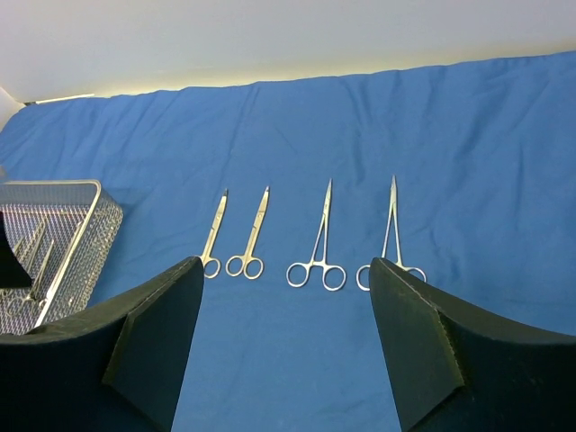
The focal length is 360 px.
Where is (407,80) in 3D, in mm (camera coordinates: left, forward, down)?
(-185, 537, -205)

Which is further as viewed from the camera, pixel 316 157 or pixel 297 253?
pixel 316 157

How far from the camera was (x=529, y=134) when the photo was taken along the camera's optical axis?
0.441m

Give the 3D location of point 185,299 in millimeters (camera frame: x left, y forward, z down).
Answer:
(35, 125, 30)

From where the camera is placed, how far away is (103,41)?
635mm

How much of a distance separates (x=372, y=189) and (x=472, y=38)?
0.914 ft

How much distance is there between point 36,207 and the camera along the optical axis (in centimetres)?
60.6

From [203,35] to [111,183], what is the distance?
0.293 meters

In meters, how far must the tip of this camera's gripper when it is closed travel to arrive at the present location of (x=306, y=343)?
0.269

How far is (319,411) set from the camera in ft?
1.152

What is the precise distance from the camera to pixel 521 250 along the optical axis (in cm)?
37.6

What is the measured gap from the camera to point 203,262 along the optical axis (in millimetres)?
472

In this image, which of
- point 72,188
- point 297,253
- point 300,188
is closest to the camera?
point 297,253

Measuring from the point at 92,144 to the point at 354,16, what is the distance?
0.513 m

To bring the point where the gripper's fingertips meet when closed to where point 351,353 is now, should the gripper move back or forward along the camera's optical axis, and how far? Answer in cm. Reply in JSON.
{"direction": "forward", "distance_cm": 22.2}

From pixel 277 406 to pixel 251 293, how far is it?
0.128 metres

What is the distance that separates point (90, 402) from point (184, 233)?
452 mm

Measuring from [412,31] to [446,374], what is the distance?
55.7 centimetres

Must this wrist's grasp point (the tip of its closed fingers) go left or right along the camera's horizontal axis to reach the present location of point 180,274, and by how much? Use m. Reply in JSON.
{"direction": "left", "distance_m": 0.033}

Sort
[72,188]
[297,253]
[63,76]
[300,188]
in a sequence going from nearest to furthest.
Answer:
[297,253], [300,188], [72,188], [63,76]

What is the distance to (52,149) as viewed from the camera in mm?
690

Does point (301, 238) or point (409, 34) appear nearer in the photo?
point (301, 238)

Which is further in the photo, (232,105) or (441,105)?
(232,105)

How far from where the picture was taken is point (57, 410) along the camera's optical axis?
0.201 ft

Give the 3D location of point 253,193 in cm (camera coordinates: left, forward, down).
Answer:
(4.7, 51.0, -3.1)

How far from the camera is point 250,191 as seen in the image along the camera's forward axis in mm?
513

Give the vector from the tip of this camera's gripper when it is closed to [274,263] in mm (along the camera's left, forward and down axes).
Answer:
(11, 297, 42)
